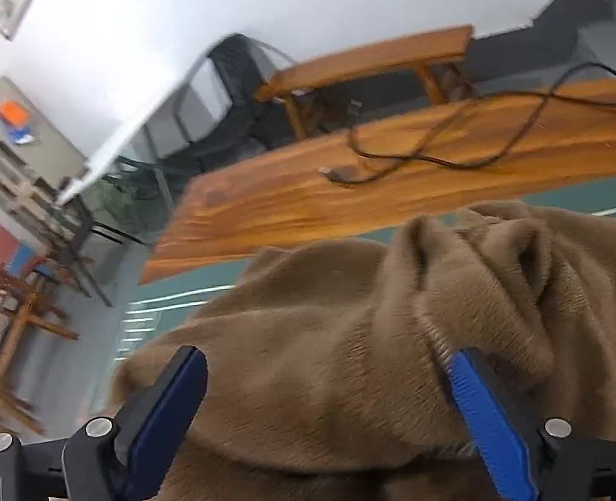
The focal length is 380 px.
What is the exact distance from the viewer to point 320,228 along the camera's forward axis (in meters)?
0.34

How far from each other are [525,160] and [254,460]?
276 millimetres

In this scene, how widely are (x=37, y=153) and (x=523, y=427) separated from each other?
129.72 inches

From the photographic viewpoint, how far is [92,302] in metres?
2.40

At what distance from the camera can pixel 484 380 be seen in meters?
0.09

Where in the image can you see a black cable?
(445, 135)

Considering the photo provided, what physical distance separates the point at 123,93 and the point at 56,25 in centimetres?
70.1

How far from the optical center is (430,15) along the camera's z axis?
1316 millimetres

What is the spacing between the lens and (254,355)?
0.15m

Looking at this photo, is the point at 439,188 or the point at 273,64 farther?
the point at 273,64

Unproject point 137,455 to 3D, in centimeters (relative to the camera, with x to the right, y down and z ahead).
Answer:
(-3.5, 4.2, 6.3)

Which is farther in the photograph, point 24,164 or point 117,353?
point 24,164

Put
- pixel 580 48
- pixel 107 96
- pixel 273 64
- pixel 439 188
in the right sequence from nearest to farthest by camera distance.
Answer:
pixel 439 188, pixel 580 48, pixel 273 64, pixel 107 96

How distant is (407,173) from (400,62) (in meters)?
1.01

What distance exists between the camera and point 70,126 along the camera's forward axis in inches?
95.64

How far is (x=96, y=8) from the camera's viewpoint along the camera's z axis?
1559 mm

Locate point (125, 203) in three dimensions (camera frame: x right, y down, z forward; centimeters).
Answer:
(-143.9, -36.7, 270.7)

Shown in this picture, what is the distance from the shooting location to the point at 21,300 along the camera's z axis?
2.35 m
